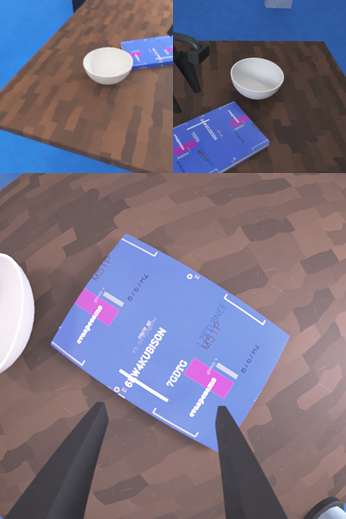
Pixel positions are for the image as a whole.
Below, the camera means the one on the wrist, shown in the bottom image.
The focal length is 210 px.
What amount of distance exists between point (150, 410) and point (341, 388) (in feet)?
0.887

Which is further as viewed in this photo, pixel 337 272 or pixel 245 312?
pixel 337 272

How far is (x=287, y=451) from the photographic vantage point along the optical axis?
231 mm

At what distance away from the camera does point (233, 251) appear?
0.244 meters

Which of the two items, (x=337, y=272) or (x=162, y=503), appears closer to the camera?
(x=162, y=503)

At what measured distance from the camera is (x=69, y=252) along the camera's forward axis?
0.239 meters

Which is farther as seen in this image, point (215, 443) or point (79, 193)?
point (79, 193)

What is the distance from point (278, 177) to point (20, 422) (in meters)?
0.559

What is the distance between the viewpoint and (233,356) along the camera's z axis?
0.221 meters

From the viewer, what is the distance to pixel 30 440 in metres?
0.223

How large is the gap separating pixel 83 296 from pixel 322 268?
32.8 cm

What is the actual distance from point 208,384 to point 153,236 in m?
0.190

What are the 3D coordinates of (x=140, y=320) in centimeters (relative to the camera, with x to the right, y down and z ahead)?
(-3.5, -2.7, 22.1)

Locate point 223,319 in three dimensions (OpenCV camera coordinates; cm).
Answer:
(5.4, -2.8, 22.3)

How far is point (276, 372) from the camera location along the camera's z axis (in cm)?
23.6

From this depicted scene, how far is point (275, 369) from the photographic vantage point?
23.7 cm

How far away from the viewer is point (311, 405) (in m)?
0.235
